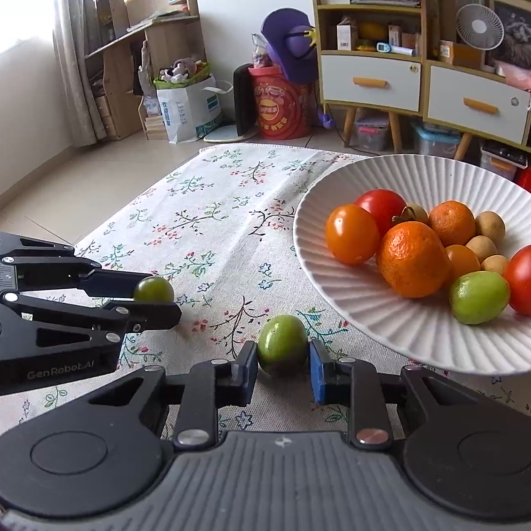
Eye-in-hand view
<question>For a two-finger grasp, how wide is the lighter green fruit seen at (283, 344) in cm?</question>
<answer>~2.4 cm</answer>
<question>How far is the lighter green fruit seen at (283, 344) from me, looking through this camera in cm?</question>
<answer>~13.5 cm</answer>
